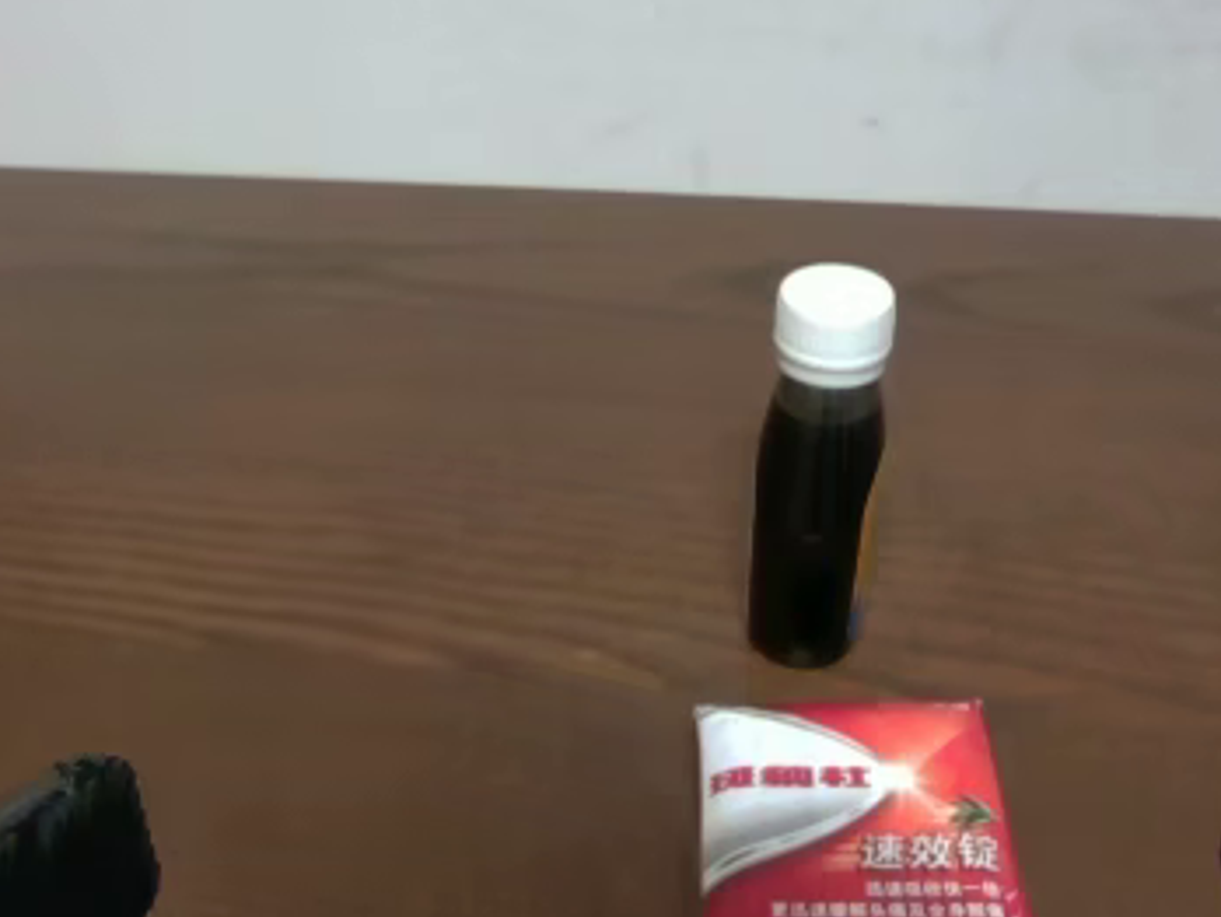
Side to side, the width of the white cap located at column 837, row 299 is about 28 mm.
